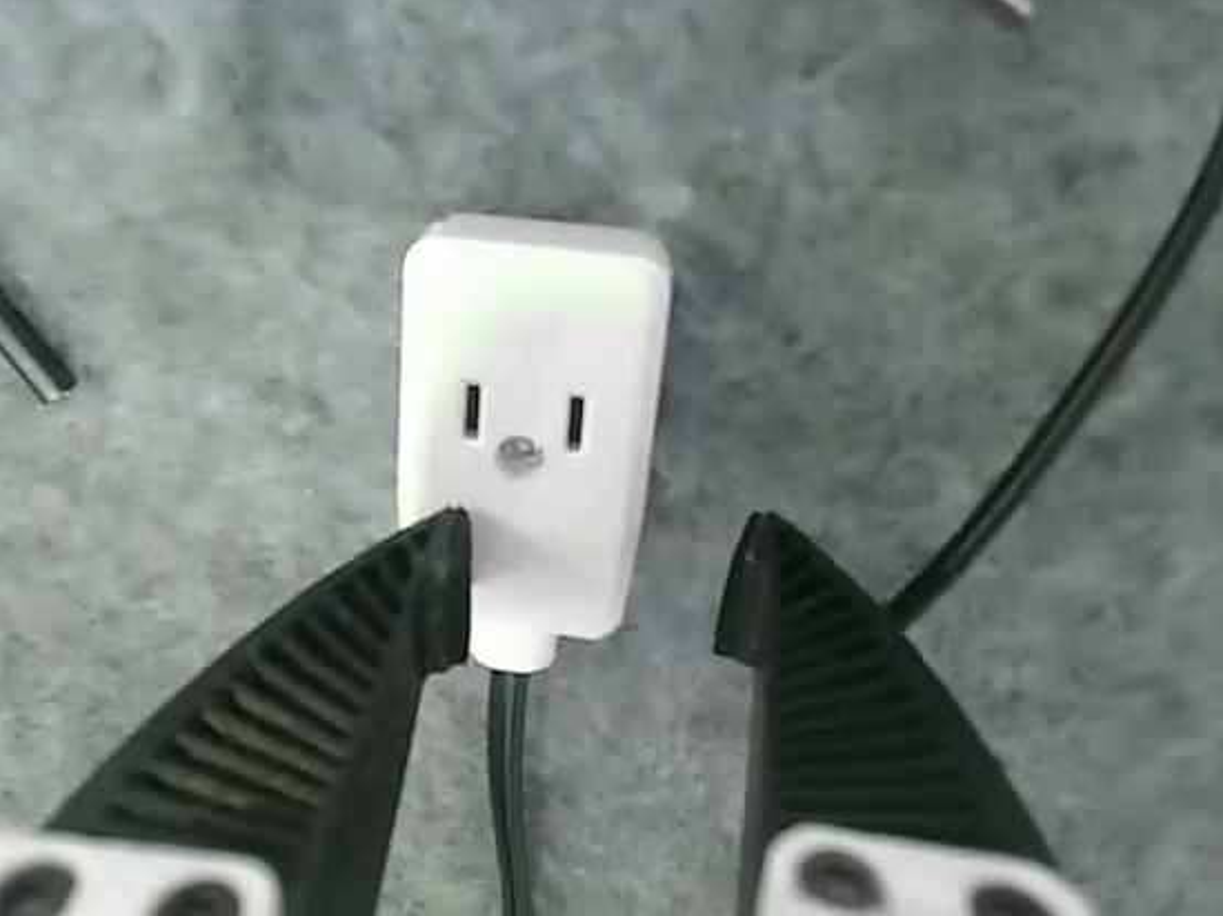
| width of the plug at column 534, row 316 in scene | 3 centimetres |
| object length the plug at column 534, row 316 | 6 centimetres |
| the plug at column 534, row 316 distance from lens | 12 centimetres |
